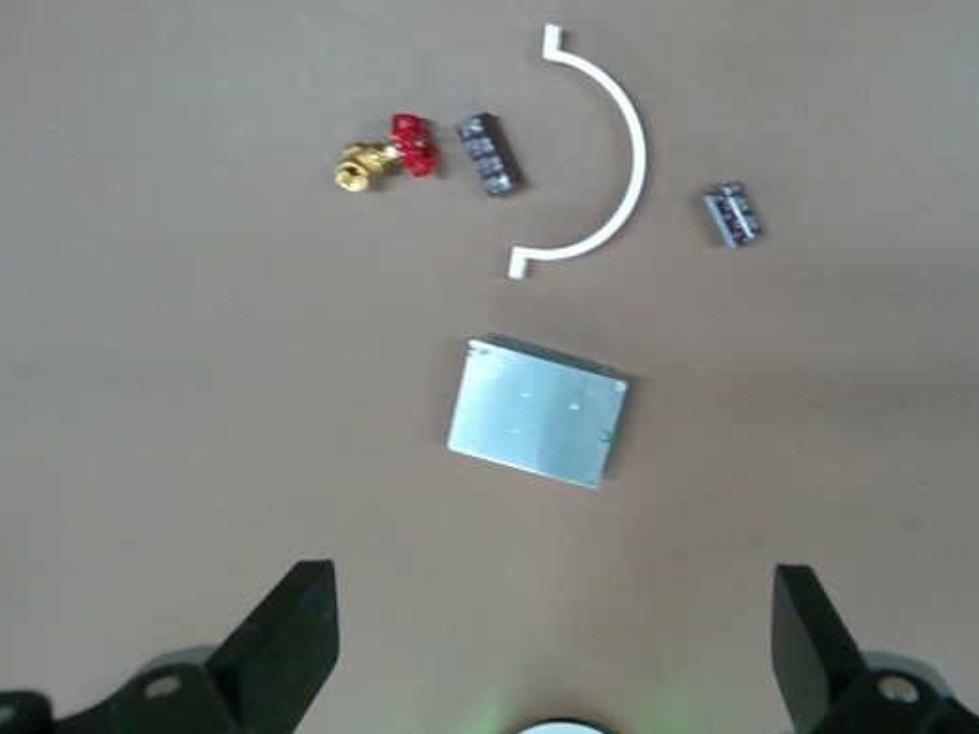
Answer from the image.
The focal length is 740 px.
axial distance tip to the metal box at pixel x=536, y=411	0.44 m
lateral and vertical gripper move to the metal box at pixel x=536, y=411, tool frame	0.04 m left; 0.05 m down
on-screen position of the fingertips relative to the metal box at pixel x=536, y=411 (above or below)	below
